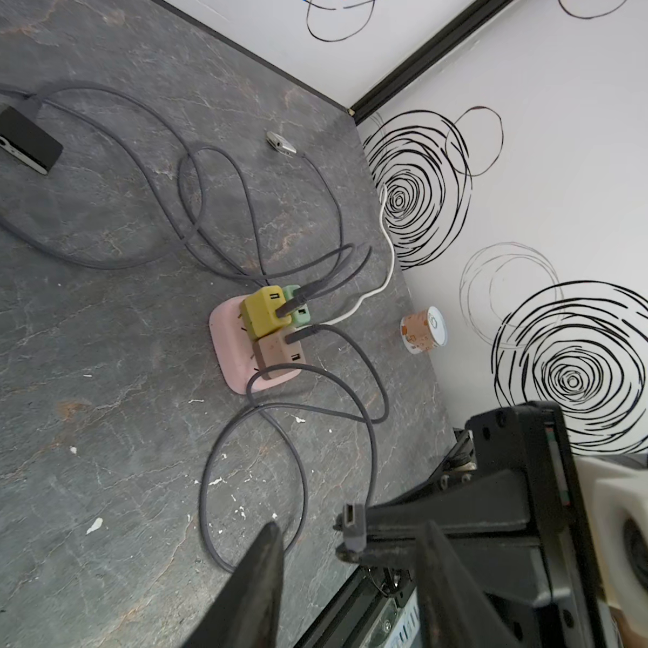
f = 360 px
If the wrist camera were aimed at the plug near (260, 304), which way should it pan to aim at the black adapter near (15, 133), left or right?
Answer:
left
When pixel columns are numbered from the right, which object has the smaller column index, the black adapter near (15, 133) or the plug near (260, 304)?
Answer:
the plug
